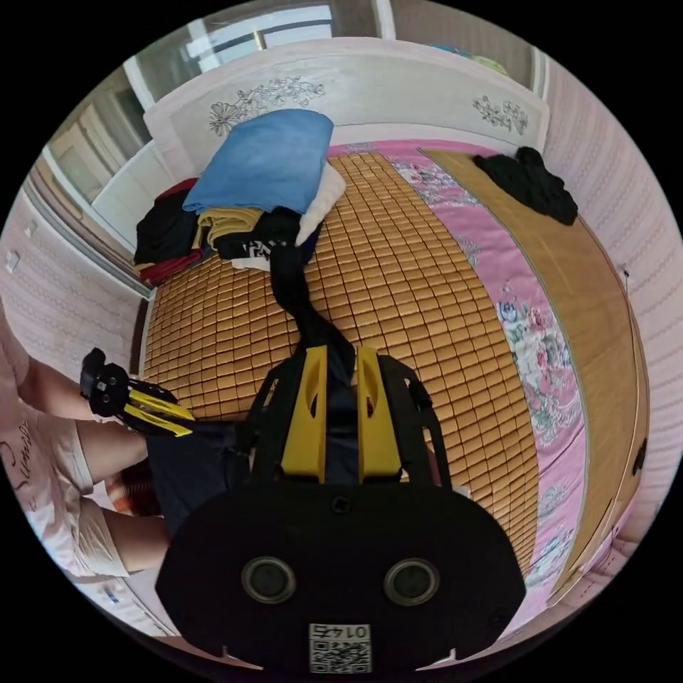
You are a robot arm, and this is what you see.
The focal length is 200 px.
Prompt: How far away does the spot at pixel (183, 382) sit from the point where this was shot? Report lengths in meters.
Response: 0.318 m

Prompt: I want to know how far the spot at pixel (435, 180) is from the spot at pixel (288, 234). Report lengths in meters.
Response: 0.520 m

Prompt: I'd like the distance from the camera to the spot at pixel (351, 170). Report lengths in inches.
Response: 18.6 in

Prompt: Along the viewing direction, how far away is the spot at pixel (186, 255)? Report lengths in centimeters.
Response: 34.2 cm

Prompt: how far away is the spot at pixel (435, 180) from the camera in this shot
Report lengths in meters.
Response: 0.449 m

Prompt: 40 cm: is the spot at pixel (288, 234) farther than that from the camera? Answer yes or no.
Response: No

